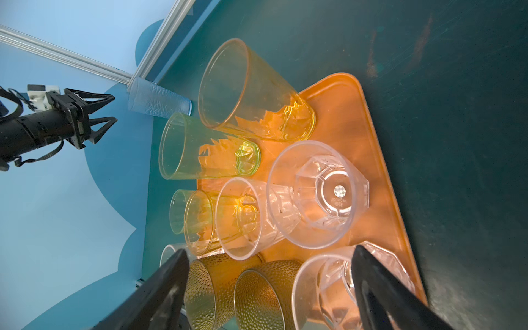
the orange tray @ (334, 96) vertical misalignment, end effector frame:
3.6 cm up
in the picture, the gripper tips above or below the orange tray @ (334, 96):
Below
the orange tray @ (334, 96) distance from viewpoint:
25.0 cm
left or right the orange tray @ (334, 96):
Right
